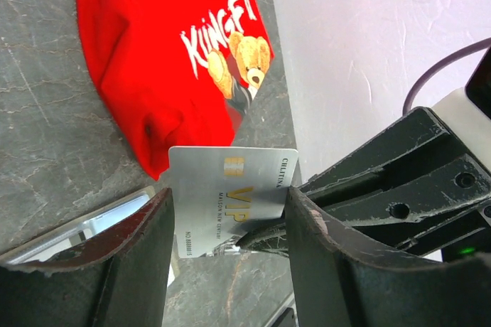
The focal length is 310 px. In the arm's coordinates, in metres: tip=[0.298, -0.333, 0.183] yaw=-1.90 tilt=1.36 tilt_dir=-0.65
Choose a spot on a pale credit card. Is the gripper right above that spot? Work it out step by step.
Pale credit card: pixel (230, 180)
Going straight down, the gripper lands at: (230, 195)
Offset right in the picture ≈ -0.012 m
Offset up in the picture ≈ 0.003 m
Picture right, in the arm's axes = (cos(yaw), sin(yaw)) = (cos(-1.90), sin(-1.90)) = (-0.323, -0.946)
Picture up, in the arm's axes = (-sin(yaw), cos(yaw)) = (0.946, -0.323)
Move = offset right × picture right + offset up × picture up = -0.012 × (-0.323, -0.946) + 0.003 × (0.946, -0.323) = (0.007, 0.010) m
New position = tip + move = (0.298, -0.333) + (0.007, 0.010) = (0.305, -0.323) m
Distance to move = √(0.007² + 0.010²) = 0.012 m
Lined up (within 0.02 m)? 0.012 < 0.02, so yes
